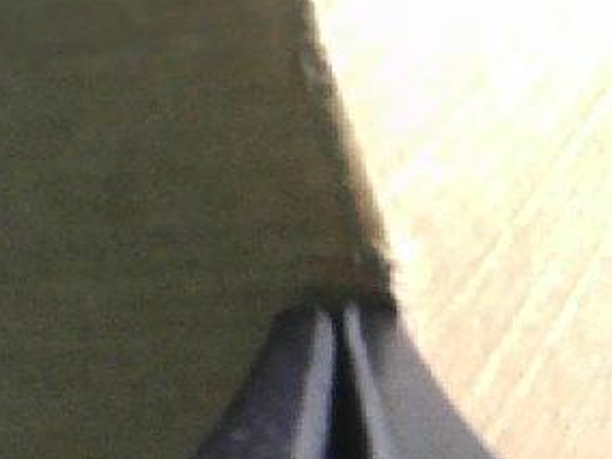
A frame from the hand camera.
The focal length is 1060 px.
What's the camera depth reading for the point at (509,212), in centimeters? Answer in JSON. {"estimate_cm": 15.5}
What's the depth of the board near (82,72) in this frame, in centimeters? Answer in JSON. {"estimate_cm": 11.5}
Which sits further from the lens, the point at (462,317) or the point at (421,399)? Answer in JSON. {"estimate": "point at (462,317)"}
